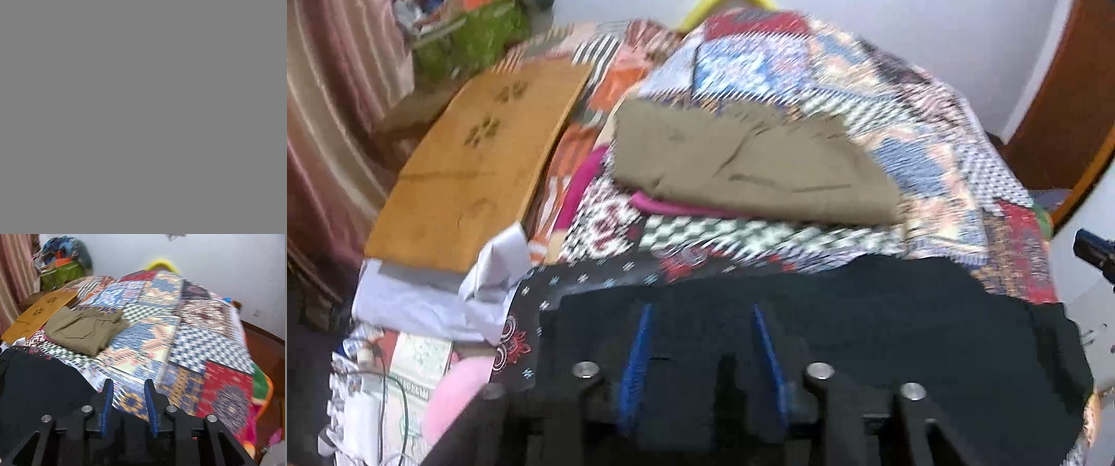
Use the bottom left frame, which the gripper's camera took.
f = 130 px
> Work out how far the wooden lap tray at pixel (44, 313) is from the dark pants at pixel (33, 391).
Best guess: 59.8 centimeters.
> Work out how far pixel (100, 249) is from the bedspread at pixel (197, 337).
Best guess: 156.2 centimeters.
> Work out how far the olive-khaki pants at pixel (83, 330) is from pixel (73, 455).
Best guess: 36.3 centimeters.
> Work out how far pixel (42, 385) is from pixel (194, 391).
Best guess: 29.9 centimeters.
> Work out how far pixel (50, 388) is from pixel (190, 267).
Best guess: 148.5 centimeters.
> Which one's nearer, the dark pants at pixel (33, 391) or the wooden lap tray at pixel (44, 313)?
Pretty sure it's the dark pants.
